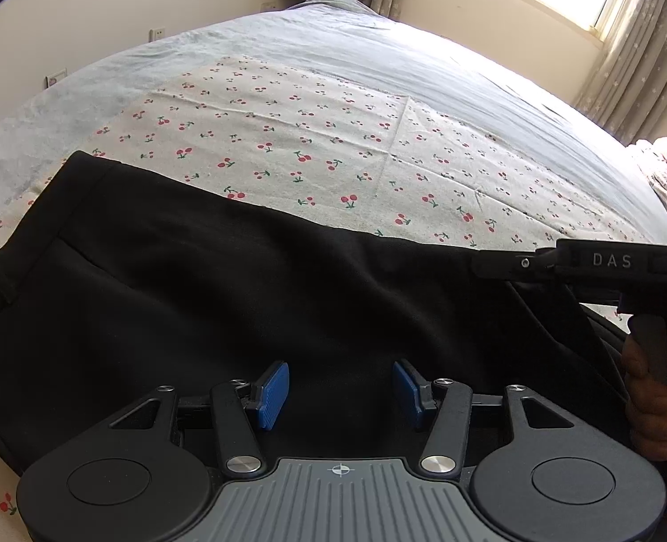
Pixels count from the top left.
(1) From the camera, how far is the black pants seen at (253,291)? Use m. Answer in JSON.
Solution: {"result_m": 0.159}
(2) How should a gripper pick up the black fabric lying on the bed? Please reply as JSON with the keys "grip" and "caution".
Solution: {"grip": "pinch a loose fold or edge gently", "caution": "avoid grabbing the cloth underneath"}
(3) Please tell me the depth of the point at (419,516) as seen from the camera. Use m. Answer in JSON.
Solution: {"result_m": 0.044}
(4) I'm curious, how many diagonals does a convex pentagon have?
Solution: Five diagonals
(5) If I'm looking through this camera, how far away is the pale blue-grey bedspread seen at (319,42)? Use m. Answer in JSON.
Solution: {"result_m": 0.589}
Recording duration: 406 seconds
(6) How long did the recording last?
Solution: The recording lasted 406 seconds.
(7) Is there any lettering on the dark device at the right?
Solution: Yes, there is.
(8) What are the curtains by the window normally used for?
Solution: They are normally used to block light and give privacy.
